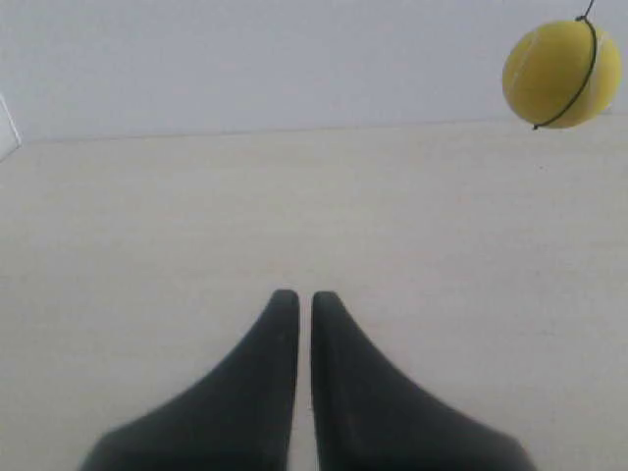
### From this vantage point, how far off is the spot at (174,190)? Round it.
22 in, roughly.

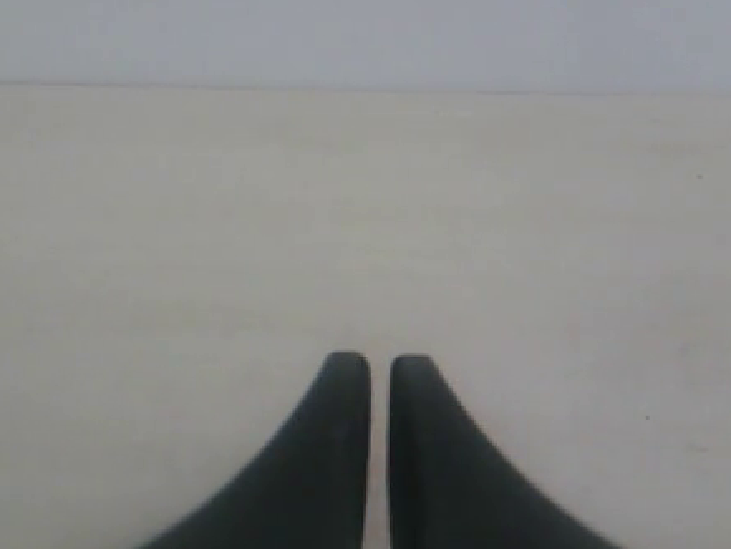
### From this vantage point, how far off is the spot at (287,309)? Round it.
17 in, roughly.

